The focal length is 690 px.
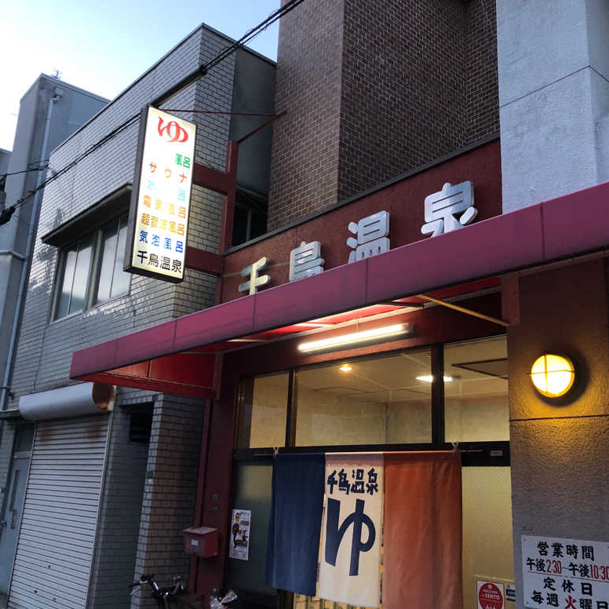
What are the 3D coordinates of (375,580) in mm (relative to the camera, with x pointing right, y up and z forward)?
(715, -2778, 6989)

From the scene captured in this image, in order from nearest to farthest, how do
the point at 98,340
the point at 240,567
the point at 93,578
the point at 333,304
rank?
1. the point at 333,304
2. the point at 240,567
3. the point at 93,578
4. the point at 98,340

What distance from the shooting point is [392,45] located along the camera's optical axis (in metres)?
12.0

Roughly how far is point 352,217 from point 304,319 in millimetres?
2794

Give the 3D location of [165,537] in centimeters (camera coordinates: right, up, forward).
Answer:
(-201, -336, 1000)

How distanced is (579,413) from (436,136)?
788cm

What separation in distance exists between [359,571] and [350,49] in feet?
26.5

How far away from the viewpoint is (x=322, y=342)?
28.1 feet

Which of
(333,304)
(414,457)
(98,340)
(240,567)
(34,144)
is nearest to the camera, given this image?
(333,304)

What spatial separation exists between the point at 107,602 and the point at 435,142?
9378 mm

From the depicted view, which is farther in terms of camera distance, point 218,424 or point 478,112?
point 478,112

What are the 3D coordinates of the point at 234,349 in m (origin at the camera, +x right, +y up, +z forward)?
(-1.01, -0.65, 9.92)

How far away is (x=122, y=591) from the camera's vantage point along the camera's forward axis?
35.9ft

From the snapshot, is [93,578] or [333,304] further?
[93,578]

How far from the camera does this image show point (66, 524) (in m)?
12.1

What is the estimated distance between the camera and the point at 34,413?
44.6ft

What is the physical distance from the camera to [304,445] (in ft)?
28.3

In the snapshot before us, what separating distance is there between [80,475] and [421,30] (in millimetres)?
10081

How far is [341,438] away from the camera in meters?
8.22

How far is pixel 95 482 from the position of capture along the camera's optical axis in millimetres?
11643

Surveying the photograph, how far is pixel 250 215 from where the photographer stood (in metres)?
12.5

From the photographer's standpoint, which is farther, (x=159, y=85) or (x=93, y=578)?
(x=159, y=85)

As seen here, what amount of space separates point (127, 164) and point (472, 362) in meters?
8.55
